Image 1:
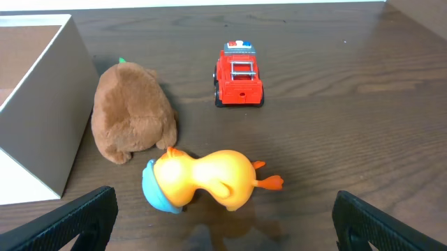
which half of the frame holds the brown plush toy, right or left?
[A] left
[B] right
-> A
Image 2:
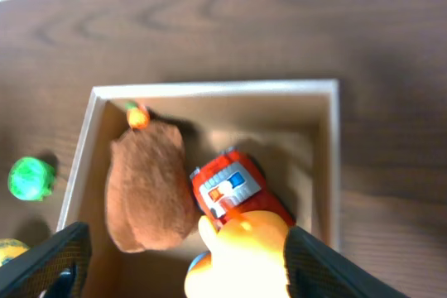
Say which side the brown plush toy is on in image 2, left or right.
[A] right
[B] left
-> B
